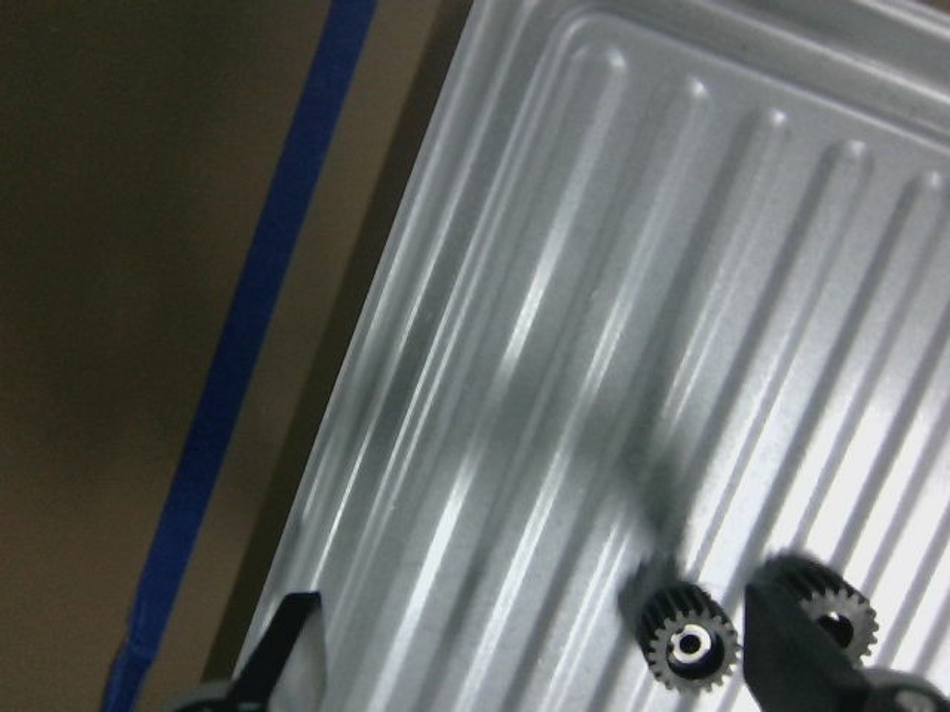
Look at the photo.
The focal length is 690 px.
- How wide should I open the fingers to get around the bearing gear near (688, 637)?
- 0.8 inches
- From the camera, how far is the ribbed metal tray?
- 6.3 inches
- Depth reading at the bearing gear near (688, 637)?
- 6.3 inches
